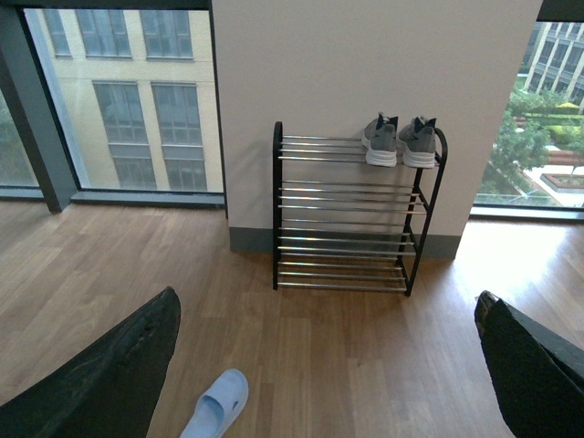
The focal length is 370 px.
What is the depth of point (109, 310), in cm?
114.0
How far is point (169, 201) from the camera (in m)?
1.739
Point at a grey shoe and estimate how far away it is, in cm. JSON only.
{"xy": [416, 139], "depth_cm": 93.2}
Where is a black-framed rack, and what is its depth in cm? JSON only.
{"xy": [380, 262], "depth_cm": 130.4}
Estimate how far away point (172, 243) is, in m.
1.457
